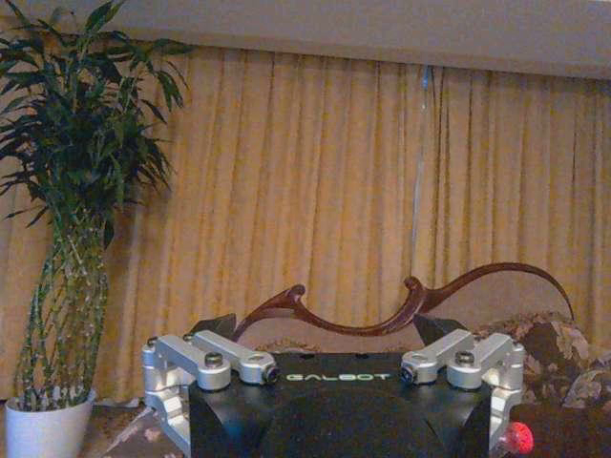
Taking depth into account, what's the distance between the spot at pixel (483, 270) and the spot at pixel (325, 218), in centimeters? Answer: 95.4 cm
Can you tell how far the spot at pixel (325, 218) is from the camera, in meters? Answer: 2.349 m
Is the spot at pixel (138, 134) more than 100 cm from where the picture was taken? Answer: Yes
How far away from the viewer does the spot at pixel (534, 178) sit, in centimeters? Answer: 241.7 cm
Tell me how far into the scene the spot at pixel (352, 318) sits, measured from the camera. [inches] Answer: 91.8 in
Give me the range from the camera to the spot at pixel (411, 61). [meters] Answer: 2.360 m
